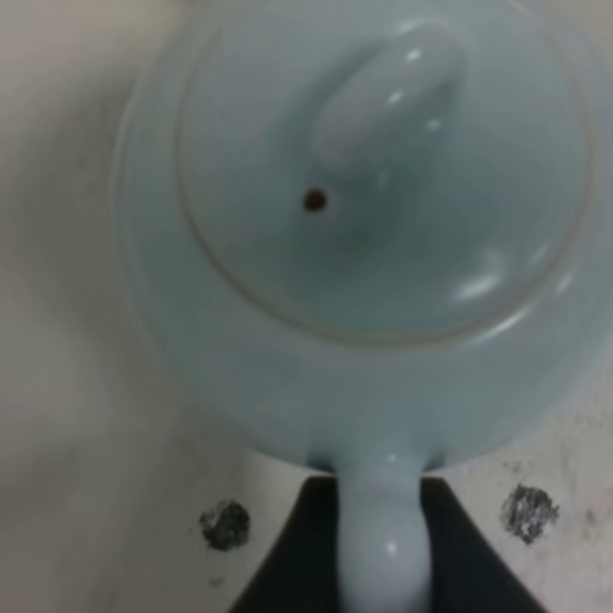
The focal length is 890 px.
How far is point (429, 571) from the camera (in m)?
0.10
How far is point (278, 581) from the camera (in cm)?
9.2
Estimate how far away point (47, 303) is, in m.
0.18
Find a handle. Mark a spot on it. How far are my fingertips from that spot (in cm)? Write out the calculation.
Where the fingertips would meet: pixel (381, 510), depth ≈ 12.4 cm
Handle: pixel (381, 568), depth ≈ 9.1 cm
Forward = object depth − fingertip depth = 9.1 − 12.4 = -3.3 cm
Right of the fingertips ≈ -0.1 cm
Down from the fingertips ≈ -0.2 cm
Total distance = √(forward² + right² + down²) = √((-3.3)² + (-0.1)² + (-0.2)²) = 3.3 cm
